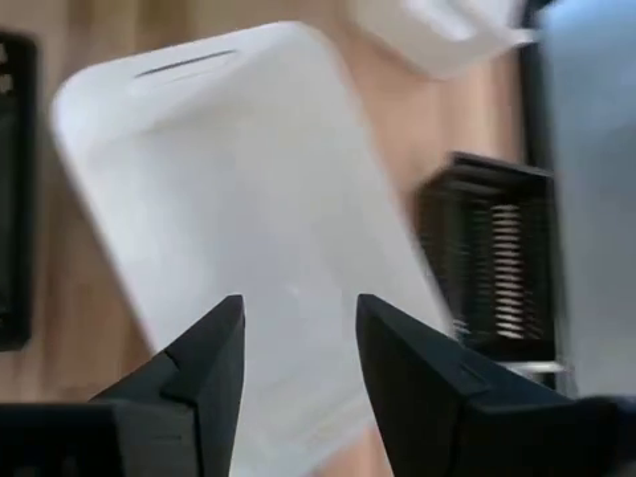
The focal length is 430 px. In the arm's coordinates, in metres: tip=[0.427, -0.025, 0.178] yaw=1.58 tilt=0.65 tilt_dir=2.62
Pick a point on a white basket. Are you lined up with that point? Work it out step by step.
White basket: at (245, 199)
Spot straight below the gripper: (177, 317)
Gap right in the image: about 0.045 m
Gap up in the image: about 0.084 m
Image right, in the arm's axes = (cos(yaw), sin(yaw)) = (cos(1.58), sin(1.58)) = (-0.009, 1.000)
Image up, in the arm's axes = (-sin(yaw), cos(yaw)) = (-1.000, -0.009)
Move = gap right * image right + gap up * image up = 0.045 * (-0.009, 1.000) + 0.084 * (-1.000, -0.009) = (-0.084, 0.044) m
Target = tip + move = (0.427, -0.025) + (-0.084, 0.044) = (0.343, 0.019) m
Length of the move = sqrt((-0.084)^2 + 0.044^2) = 0.095 m
Lined up (within 0.02 m)? 0.095 >= 0.02, so no
